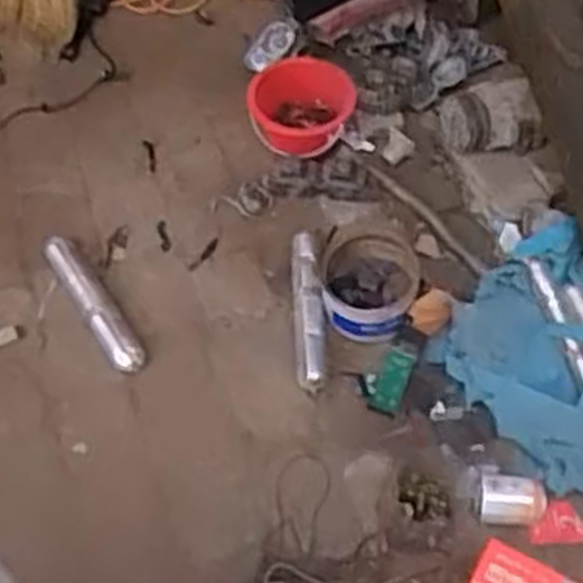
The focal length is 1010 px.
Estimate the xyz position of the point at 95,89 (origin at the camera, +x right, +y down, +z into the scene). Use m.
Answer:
(-0.351, -0.362, 1.794)

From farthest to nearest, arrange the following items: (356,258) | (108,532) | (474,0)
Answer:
1. (474,0)
2. (356,258)
3. (108,532)

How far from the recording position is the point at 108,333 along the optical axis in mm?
1523

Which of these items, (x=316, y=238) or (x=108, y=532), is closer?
(x=108, y=532)

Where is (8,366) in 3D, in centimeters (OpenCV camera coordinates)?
(-41.7, 10.7, 154.2)

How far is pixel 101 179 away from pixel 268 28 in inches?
15.69

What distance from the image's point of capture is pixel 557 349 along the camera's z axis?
4.824 feet

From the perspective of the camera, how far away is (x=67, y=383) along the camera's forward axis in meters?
1.523

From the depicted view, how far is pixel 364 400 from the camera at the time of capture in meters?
1.472

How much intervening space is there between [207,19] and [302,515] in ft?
3.040

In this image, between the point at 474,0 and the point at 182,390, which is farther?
the point at 474,0

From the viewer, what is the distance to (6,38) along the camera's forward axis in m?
1.825

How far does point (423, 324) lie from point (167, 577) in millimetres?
498

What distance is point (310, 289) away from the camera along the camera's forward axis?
155.3 cm

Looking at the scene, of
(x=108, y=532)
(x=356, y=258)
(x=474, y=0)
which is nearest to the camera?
(x=108, y=532)

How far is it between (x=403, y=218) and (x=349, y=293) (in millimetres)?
198

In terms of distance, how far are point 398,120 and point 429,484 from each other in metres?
0.666

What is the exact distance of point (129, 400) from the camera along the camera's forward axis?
1514 mm

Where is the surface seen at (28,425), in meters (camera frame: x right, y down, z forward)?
(-0.373, 0.187, 1.495)

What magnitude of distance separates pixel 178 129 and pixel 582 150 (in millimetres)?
693

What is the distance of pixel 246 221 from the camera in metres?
1.646

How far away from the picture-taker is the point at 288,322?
1557 millimetres
